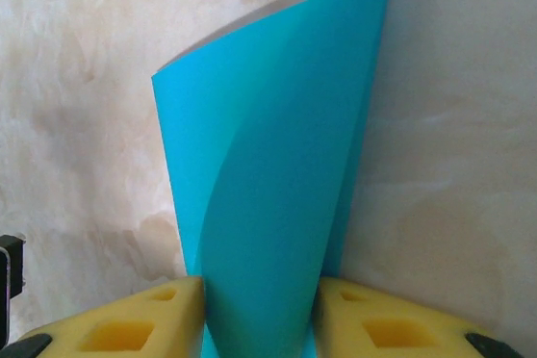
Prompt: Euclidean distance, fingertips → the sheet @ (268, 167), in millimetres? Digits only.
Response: 36

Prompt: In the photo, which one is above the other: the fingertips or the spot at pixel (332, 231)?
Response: the spot at pixel (332, 231)

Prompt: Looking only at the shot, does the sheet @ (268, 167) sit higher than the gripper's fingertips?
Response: yes

